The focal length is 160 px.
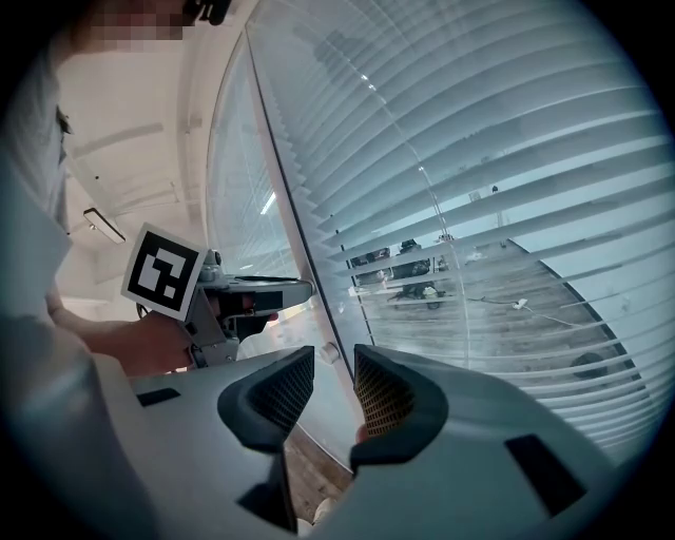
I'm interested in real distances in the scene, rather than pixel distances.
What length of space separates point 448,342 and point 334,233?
18.1cm

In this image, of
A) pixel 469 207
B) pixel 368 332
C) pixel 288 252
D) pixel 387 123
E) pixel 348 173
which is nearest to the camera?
pixel 469 207

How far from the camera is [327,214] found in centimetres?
20.7

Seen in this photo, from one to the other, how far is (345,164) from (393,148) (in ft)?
0.198

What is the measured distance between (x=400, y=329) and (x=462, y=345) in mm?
69

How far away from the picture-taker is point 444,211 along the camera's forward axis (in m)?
0.112

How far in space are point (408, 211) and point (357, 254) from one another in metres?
0.078

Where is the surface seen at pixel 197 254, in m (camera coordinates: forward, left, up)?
(0.110, 0.115, 0.011)

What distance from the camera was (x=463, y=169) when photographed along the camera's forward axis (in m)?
0.091

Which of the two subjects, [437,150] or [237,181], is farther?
[237,181]

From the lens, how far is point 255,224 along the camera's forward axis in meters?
0.394

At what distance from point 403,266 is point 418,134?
12.3 centimetres

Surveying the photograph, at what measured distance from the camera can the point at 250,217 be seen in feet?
1.355

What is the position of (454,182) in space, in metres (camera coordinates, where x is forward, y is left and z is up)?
(0.099, -0.094, 0.067)

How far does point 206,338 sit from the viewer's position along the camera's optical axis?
120mm

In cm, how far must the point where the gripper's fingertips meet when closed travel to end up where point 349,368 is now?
16.1

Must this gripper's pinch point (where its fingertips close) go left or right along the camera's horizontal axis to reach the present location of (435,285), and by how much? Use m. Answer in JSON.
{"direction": "right", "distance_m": 0.100}

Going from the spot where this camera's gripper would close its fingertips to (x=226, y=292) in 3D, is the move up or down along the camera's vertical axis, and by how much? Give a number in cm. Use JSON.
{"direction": "up", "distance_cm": 2.9}

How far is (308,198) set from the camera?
0.732 ft

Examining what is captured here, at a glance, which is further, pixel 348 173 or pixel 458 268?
pixel 348 173

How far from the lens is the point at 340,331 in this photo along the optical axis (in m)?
0.227

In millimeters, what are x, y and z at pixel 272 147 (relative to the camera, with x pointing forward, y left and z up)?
(220, 104, 203)

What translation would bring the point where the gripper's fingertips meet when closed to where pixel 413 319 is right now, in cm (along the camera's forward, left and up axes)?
(4.9, -9.1, -0.1)

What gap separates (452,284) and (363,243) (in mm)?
101

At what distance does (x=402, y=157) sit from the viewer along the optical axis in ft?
0.399

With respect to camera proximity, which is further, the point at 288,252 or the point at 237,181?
the point at 237,181

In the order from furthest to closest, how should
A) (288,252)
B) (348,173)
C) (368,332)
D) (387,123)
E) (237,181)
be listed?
(237,181), (288,252), (368,332), (348,173), (387,123)
